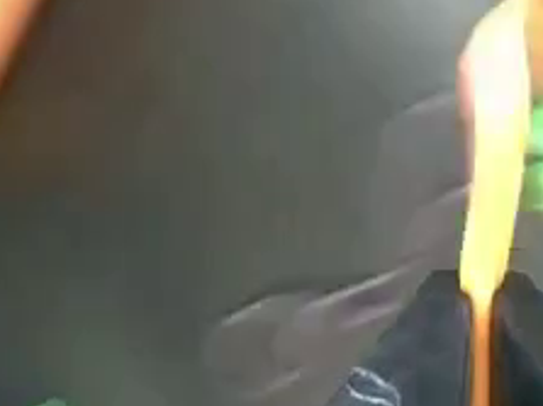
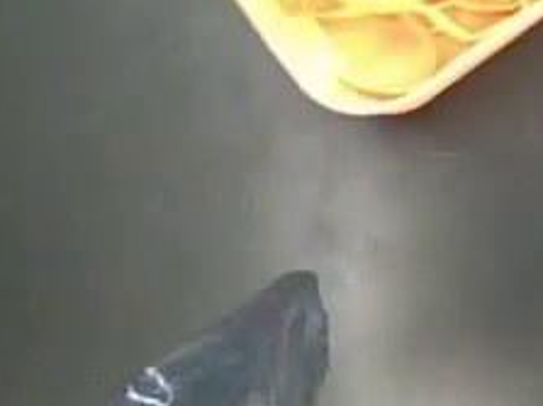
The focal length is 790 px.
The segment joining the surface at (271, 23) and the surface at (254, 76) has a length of four centimetres.
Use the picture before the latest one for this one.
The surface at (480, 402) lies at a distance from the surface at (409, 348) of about two centimetres.
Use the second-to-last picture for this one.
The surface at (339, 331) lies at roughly twenty-seven centimetres from the camera.
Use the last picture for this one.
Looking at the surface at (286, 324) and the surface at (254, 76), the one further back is the surface at (254, 76).
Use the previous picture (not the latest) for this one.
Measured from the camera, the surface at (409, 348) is eight centimetres away.
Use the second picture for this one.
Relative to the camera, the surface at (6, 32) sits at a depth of thirty-seven centimetres.
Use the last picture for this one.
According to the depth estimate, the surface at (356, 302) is thirty-two centimetres from the camera.
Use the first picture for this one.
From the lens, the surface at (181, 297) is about thirty centimetres away.
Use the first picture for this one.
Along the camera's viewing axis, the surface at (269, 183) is twenty-seven centimetres out.
